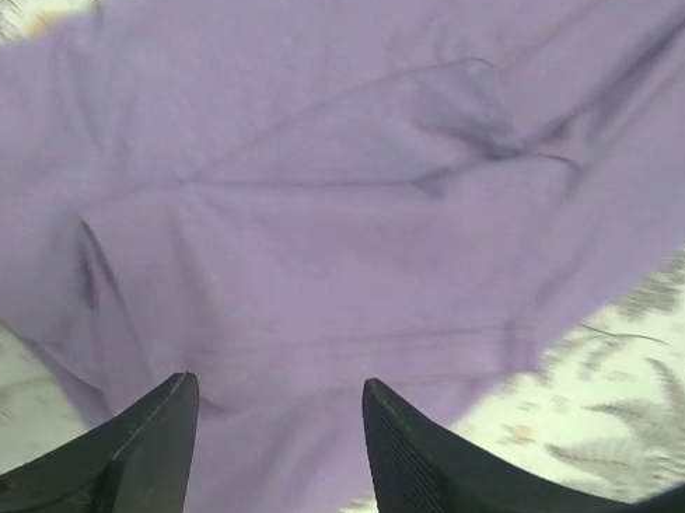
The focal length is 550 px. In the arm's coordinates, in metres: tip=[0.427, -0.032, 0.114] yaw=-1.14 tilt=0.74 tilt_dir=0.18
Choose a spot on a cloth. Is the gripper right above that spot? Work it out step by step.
Cloth: at (293, 191)
Spot straight below the gripper: (230, 327)
Error right in the picture ≈ 0.027 m
Error up in the picture ≈ 0.058 m
Picture right, in the arm's axes = (cos(yaw), sin(yaw)) = (cos(-1.14), sin(-1.14)) = (0.418, -0.909)
Picture up, in the arm's axes = (-sin(yaw), cos(yaw)) = (0.909, 0.418)
Move = error right × picture right + error up × picture up = 0.027 × (0.418, -0.909) + 0.058 × (0.909, 0.418) = (0.064, 0.000) m
Target = tip + move = (0.427, -0.032) + (0.064, 0.000) = (0.491, -0.032) m
Length of the move = √(0.064² + 0.000²) = 0.064 m
Lined up (within 0.02 m)? 0.064 ≥ 0.02, so no
